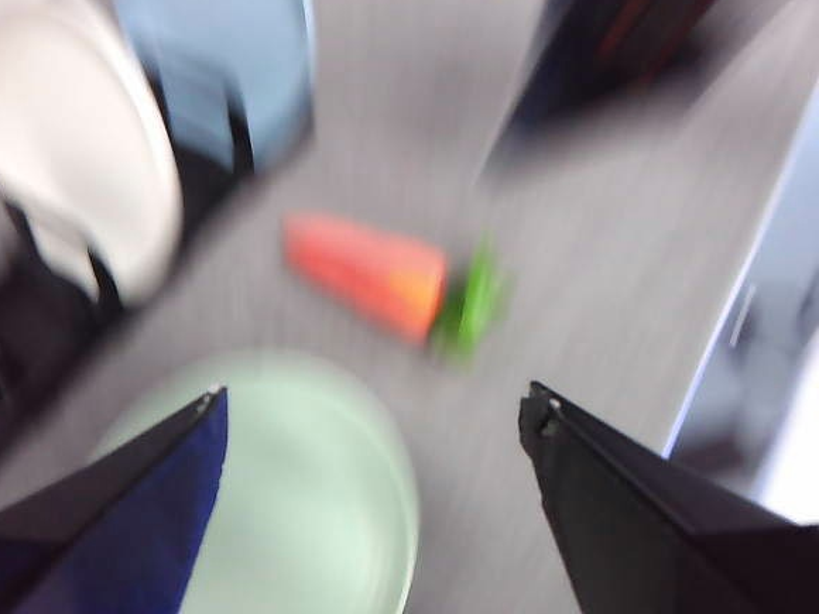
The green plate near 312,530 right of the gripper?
no
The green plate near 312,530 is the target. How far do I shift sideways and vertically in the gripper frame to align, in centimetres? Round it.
4 to the left, then 20 down
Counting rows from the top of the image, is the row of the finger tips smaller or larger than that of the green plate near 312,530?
smaller
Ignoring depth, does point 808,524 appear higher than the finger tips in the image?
no
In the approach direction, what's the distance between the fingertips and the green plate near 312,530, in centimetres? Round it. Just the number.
18
